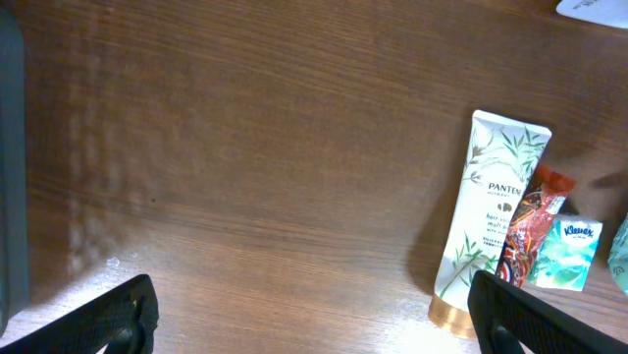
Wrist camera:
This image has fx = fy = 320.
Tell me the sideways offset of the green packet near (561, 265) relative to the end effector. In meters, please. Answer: right by 0.245 m
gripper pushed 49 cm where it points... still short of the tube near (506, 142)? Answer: no
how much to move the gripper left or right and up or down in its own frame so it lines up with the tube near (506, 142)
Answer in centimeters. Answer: right by 17.9 cm; down by 2.8 cm
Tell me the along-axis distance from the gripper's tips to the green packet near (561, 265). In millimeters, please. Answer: roughly 173 mm
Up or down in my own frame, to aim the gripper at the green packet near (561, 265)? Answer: down
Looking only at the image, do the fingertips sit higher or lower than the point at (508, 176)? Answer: lower
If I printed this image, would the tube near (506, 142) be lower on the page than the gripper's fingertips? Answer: no
